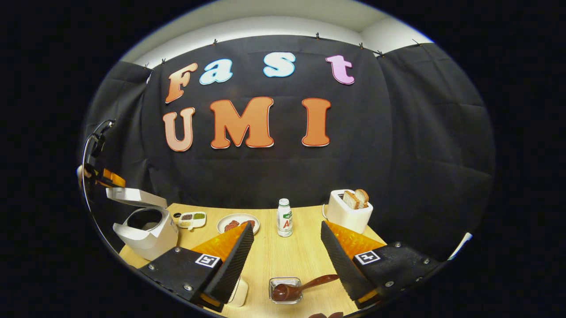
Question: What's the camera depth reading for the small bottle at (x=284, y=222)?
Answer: around 45.9 centimeters

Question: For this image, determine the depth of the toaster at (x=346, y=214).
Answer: around 41.3 centimeters

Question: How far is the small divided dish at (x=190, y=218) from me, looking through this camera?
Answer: around 56.9 centimeters

